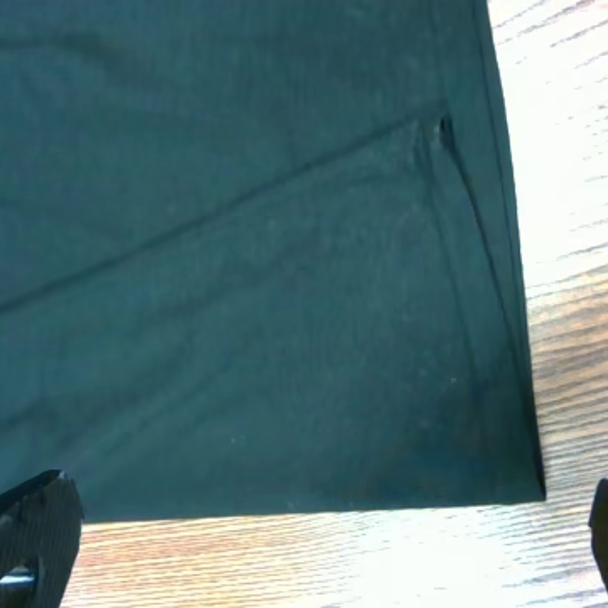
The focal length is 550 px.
Query: Measured only along the gripper's pointing direction, how far away from the fingertips is the black garment seen at (161, 287)? [cm] Just the number.
Result: 19.4
Query: Determine the left-right offset of the black garment seen at (161, 287) from the fingertips. [cm] Just the number. Count right as positive.
Result: -9.3
